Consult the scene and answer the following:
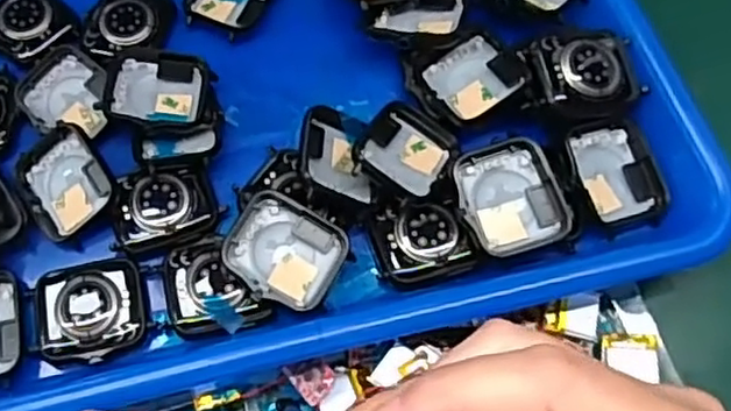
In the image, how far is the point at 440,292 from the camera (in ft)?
0.975

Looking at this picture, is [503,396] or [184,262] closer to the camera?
[503,396]

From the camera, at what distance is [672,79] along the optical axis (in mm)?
322

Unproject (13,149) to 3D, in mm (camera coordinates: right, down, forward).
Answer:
(-151, -23, 301)

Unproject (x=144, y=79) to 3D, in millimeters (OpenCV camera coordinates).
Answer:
(-95, -54, 310)

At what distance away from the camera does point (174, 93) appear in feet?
1.021

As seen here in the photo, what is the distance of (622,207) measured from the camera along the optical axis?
32.2 cm

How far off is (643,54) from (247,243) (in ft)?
0.596

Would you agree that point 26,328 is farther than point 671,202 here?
No

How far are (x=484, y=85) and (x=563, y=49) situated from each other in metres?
0.033

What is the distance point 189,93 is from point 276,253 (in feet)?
0.266

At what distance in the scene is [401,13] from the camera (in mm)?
338

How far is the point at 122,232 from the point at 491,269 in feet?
0.481

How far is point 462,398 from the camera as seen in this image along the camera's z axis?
176mm

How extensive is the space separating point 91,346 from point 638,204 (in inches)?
8.78

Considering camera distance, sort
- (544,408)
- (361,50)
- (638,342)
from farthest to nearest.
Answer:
(361,50), (638,342), (544,408)

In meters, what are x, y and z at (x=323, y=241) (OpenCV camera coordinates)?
(-0.017, 0.014, 0.295)

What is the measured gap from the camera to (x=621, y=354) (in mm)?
304

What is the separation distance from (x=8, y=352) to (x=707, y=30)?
348 mm

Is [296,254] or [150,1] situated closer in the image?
[296,254]

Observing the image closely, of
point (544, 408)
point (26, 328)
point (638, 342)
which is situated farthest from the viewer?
point (638, 342)

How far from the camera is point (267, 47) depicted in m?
0.333

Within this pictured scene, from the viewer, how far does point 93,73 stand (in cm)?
31.4
